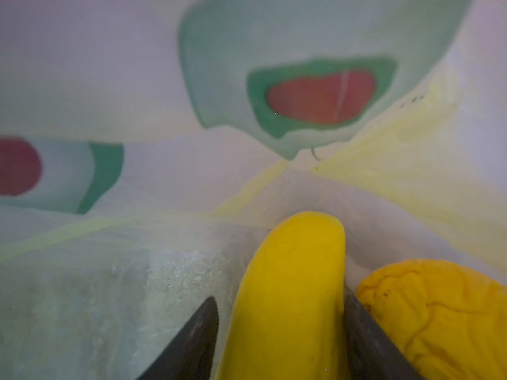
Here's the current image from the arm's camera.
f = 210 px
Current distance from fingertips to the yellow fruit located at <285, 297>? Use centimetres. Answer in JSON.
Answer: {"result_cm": 1.1}
